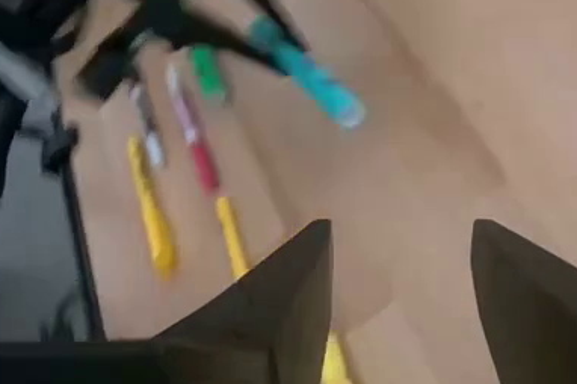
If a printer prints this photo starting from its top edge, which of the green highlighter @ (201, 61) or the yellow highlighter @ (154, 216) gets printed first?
the green highlighter
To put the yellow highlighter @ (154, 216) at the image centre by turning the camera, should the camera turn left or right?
left
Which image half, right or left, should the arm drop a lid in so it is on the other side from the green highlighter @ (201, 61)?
right
